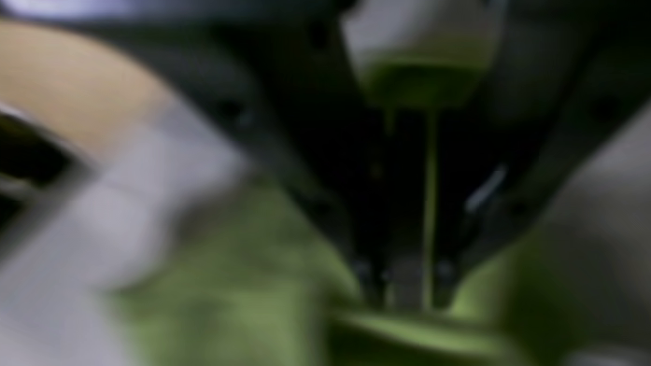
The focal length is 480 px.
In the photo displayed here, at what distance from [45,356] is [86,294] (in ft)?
0.17

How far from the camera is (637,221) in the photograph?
6.78 inches

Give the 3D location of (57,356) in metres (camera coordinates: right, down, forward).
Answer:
(-0.148, 0.100, 0.307)

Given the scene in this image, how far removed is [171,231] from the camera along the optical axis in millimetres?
267

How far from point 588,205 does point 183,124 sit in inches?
7.58

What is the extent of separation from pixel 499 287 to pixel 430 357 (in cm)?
4.3

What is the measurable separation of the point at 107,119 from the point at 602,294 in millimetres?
1253

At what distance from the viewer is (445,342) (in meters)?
0.19

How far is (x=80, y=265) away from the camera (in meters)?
0.29

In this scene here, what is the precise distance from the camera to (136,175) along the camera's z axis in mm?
271

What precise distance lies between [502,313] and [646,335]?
5.9 centimetres

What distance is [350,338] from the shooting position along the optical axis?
206 millimetres

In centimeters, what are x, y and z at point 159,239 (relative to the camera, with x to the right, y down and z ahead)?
(-8.5, 3.1, 27.0)

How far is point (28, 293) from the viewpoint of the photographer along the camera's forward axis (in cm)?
31.1

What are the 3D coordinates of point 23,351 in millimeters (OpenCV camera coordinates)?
(-170, 100, 318)

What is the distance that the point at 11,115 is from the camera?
1.34 metres

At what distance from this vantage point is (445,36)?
0.659 ft
